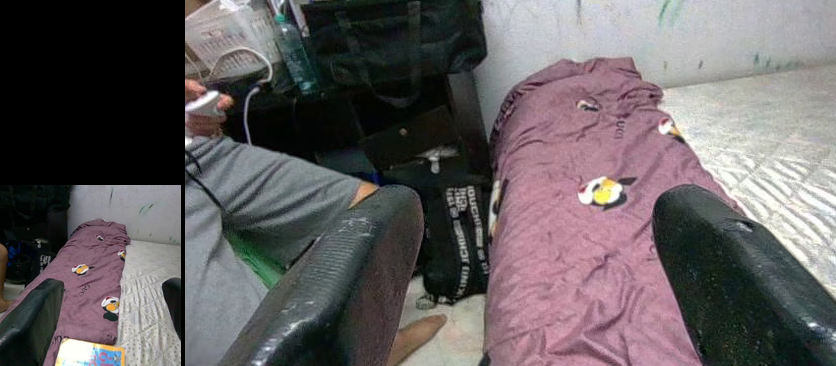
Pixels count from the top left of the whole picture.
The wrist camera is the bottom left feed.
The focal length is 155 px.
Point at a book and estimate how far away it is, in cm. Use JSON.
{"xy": [90, 354], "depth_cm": 42.5}
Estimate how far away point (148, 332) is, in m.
0.546
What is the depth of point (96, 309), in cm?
59.4
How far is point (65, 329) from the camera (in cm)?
47.0
